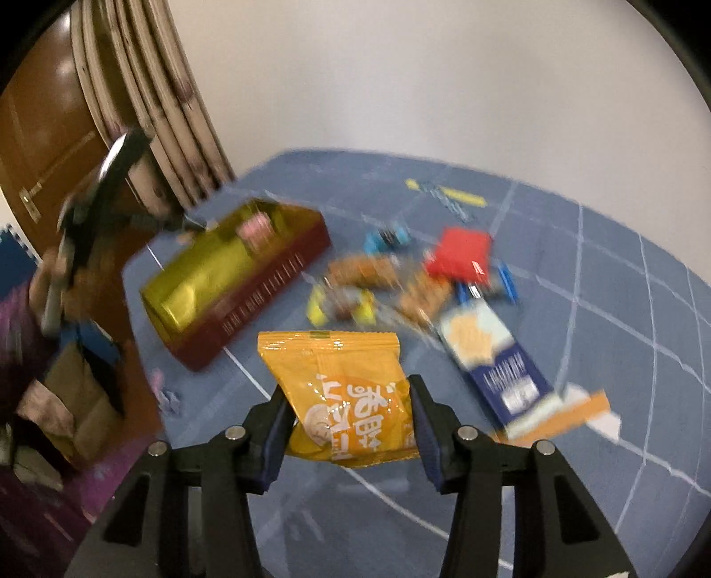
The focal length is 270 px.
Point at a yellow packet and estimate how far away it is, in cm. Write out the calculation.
Position in the image: (344, 384)
Edge pixels: (289, 402), (409, 386)
Size in pixels = sqrt((409 - 289)^2 + (402 - 386)^2) = 121 px
Actual size ≈ 4.6 cm
Distance from the camera = focal length * actual size / size in pixels = 270 * 4.6 / 121 = 10.3 cm
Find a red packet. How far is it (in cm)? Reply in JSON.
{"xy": [460, 258], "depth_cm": 24.8}
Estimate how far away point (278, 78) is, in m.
0.506
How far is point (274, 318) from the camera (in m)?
0.288
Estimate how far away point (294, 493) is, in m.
0.170
